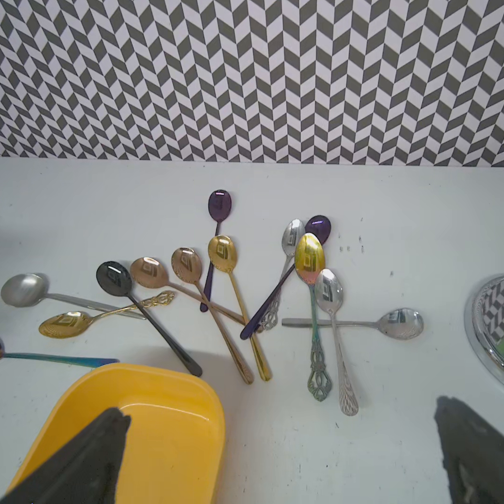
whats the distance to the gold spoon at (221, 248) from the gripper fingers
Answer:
37 cm
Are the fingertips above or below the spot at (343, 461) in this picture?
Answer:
above
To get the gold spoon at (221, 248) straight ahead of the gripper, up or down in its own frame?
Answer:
down
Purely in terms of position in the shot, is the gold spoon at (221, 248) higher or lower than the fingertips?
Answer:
higher
